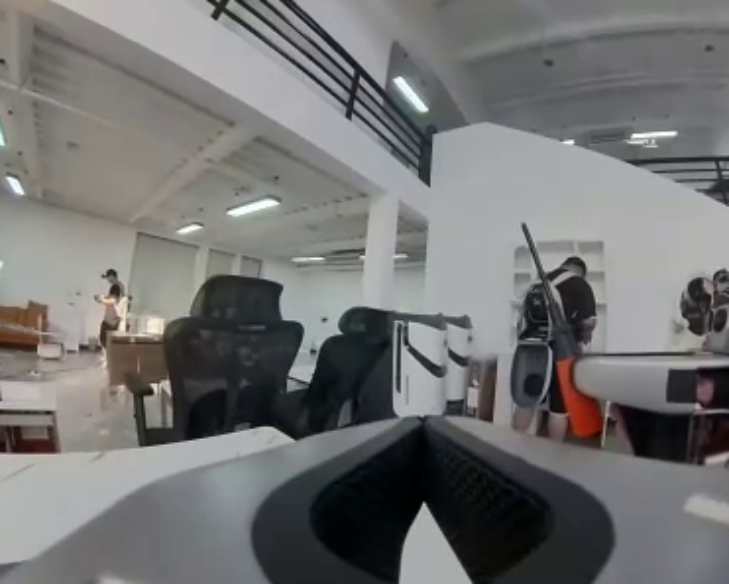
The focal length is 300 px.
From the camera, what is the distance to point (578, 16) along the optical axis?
9.217 feet

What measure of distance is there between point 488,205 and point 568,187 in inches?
38.29

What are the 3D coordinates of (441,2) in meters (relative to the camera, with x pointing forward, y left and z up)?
(3.502, -1.040, 4.760)

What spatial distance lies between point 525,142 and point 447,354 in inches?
109.63

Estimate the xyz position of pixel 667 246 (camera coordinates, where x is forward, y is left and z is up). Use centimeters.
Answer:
(198.3, -295.8, 41.3)

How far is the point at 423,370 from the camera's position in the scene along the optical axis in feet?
7.45

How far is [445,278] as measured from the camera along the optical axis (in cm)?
350.7

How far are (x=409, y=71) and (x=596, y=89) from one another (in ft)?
12.82

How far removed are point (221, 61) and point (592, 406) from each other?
242.1cm

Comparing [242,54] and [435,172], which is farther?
[435,172]

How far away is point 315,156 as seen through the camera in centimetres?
255.9

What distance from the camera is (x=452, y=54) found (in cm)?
429.6

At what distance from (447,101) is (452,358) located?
4.68m

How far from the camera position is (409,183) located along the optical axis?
136.08 inches

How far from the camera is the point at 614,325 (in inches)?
87.79

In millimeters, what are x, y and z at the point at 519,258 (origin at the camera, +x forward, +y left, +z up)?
(2900, -1670, 355)

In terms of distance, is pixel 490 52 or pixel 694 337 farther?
pixel 490 52

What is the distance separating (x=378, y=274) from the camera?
9.999 feet

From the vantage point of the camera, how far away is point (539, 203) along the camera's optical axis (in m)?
2.85

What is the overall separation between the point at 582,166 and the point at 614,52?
3.38 m

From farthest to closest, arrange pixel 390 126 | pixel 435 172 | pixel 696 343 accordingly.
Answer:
pixel 435 172 > pixel 390 126 > pixel 696 343

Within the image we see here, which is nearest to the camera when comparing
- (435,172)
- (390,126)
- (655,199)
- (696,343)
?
(696,343)

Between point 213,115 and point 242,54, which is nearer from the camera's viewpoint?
point 242,54
